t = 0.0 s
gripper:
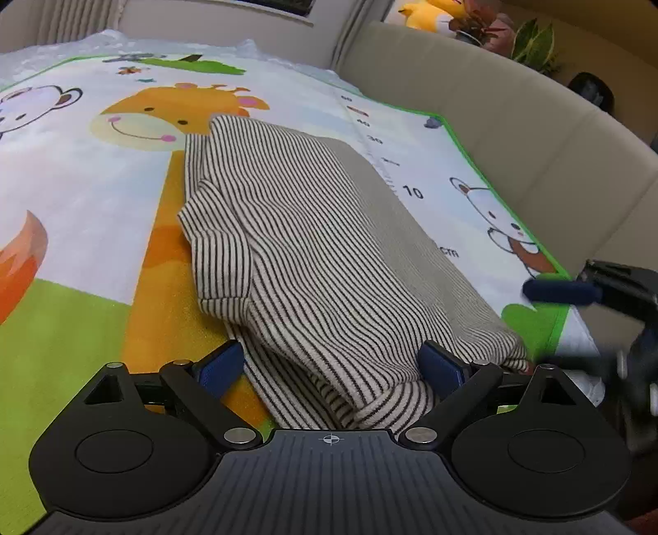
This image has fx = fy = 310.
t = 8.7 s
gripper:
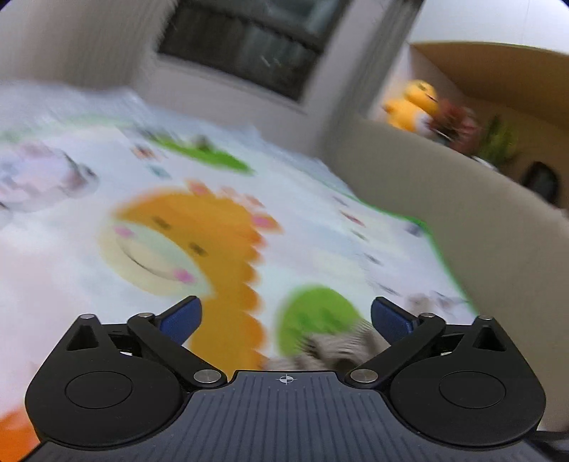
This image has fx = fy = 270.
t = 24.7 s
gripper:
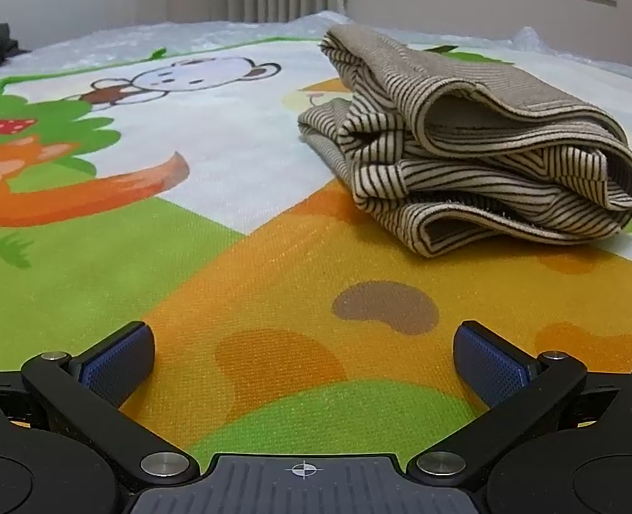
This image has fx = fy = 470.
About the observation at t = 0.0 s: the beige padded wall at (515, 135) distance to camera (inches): 20.8
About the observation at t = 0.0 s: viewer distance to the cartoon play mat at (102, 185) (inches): 7.5
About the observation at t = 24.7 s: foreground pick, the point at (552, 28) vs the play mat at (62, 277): play mat at (62, 277)
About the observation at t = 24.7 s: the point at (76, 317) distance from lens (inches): 6.4
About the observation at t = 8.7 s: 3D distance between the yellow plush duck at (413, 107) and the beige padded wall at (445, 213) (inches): 28.5
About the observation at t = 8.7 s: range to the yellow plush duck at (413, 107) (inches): 42.6
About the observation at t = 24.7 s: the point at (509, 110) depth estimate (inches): 7.5
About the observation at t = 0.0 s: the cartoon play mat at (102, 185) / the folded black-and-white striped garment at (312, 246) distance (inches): 7.3
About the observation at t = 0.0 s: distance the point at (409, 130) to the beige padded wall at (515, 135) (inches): 10.2
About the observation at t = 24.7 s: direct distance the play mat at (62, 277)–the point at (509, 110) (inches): 8.3
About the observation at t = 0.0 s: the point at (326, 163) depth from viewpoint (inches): 9.5
